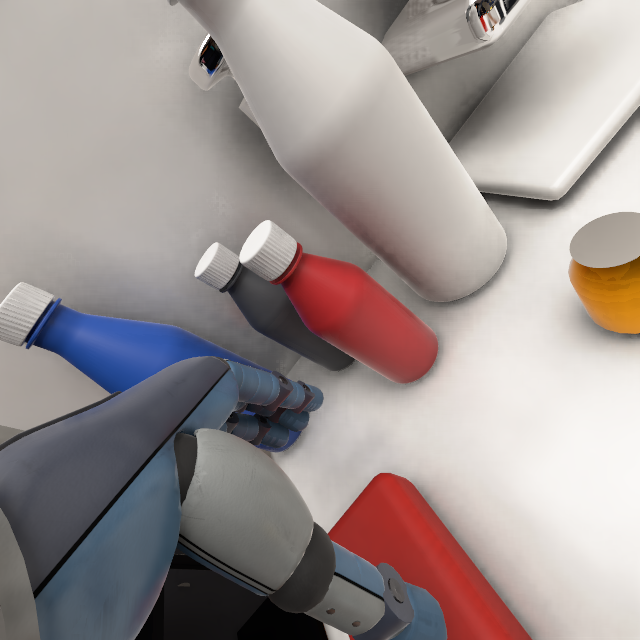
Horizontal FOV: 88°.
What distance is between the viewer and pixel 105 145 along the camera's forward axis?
0.194 metres

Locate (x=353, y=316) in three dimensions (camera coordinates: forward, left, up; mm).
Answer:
(162, -17, 2)

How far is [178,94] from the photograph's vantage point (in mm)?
197

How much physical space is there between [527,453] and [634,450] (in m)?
0.037

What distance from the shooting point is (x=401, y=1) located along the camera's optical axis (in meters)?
0.220

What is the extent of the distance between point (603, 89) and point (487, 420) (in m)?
0.201

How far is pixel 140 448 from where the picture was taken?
6.3 cm

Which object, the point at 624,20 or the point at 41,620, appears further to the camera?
the point at 624,20

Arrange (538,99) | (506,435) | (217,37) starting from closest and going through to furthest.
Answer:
(217,37)
(506,435)
(538,99)

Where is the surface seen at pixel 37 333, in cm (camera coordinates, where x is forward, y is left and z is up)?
(17.2, 14.8, -0.7)

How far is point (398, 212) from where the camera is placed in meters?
0.161

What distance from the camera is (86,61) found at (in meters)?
0.176

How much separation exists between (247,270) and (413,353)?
0.377 feet

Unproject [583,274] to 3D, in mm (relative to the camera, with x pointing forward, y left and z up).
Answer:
(127, -102, 18)

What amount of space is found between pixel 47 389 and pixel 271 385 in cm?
20.4

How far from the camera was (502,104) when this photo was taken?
247 mm

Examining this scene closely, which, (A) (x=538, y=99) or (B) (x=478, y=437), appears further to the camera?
(A) (x=538, y=99)

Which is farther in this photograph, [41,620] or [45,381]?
[45,381]

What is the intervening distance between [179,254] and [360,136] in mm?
155

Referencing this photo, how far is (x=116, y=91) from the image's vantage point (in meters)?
0.186

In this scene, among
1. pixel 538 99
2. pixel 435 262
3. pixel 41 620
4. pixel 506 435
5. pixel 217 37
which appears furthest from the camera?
pixel 538 99

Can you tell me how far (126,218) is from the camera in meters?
0.213

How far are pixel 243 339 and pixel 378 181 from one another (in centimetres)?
18.0
